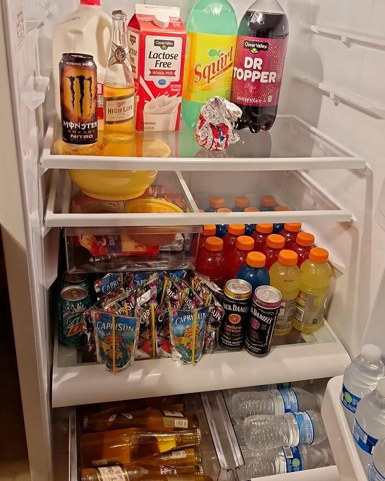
### How far into the scene is the carton of milk illustration at pixel 157,65, counting from the camera? Give it in metres. Answer in JSON.
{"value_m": 1.34}

### How far into the scene is the gatorade bottle at pixel 286,288, counting from the camera? Give it in metres. Answer in JSON.
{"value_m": 1.48}

### How far into the scene is the green soda can at pixel 72,315, counting from the camera? Give it in metres. Answer in JSON.
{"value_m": 1.42}

### How far into the scene is the clear water bottle at pixel 286,460, counting from the camera? Give it in metres. Answer in JSON.
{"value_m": 1.39}

### How far into the scene is the monster energy can at pixel 78,98, counting from the camera? Give it in metres. Answer in JSON.
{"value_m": 1.24}

### Which is the bigger of the two objects in reality, the monster energy can at pixel 78,98 or the green soda can at pixel 72,315? Answer in JSON.
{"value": "monster energy can"}

### Looking at this picture, how long is the carton of milk illustration at pixel 157,65? Give it in metres. Answer in JSON.
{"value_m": 0.24}

### Can I get the width of the gatorade bottle at pixel 286,288? Give it in metres. Answer in JSON.
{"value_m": 0.06}

